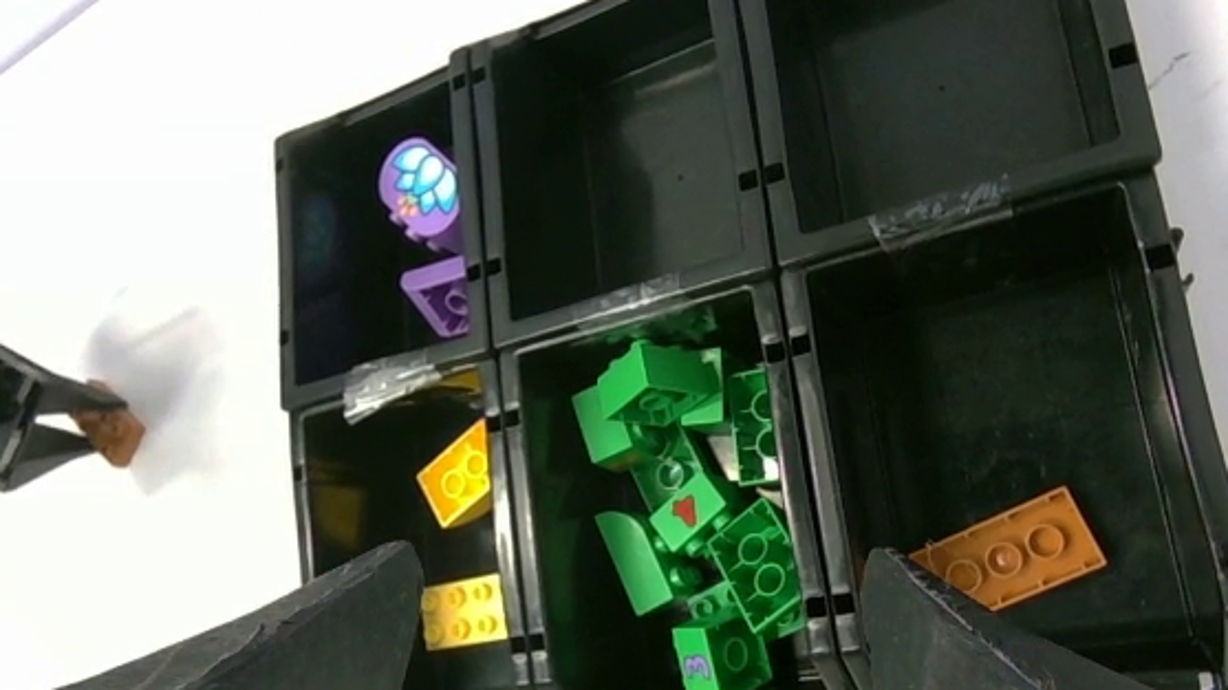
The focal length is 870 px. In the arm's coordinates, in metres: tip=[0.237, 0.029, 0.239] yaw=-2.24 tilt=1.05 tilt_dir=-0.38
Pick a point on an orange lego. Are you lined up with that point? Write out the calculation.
Orange lego: at (1030, 550)
Going straight down, the gripper lands at: (908, 558)
Offset right in the image ≈ 0.047 m
Offset up in the image ≈ 0.003 m
Image right, in the arm's axes = (cos(yaw), sin(yaw)) = (cos(-2.24), sin(-2.24)) = (-0.620, -0.784)
Image up, in the arm's axes = (-sin(yaw), cos(yaw)) = (0.784, -0.620)
Move = offset right × image right + offset up × image up = 0.047 × (-0.620, -0.784) + 0.003 × (0.784, -0.620) = (-0.027, -0.039) m
Goal = tip + move = (0.237, 0.029) + (-0.027, -0.039) = (0.210, -0.010) m
Distance to move = √((-0.027)² + (-0.039)²) = 0.047 m
Lined up (within 0.02 m)? 0.047 ≥ 0.02, so no
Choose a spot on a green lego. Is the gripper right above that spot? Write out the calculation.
Green lego: at (653, 578)
Going straight down, the gripper lands at: (908, 558)
Offset right in the image ≈ -0.097 m
Offset up in the image ≈ -0.009 m
Image right, in the arm's axes = (cos(yaw), sin(yaw)) = (cos(-2.24), sin(-2.24)) = (-0.620, -0.784)
Image up, in the arm's axes = (-sin(yaw), cos(yaw)) = (0.784, -0.620)
Move = offset right × image right + offset up × image up = -0.097 × (-0.620, -0.784) + (-0.009) × (0.784, -0.620) = (0.053, 0.082) m
Goal = tip + move = (0.237, 0.029) + (0.053, 0.082) = (0.290, 0.111) m
Distance to move = √(0.053² + 0.082²) = 0.098 m
Lined up (within 0.02 m)? 0.098 ≥ 0.02, so no
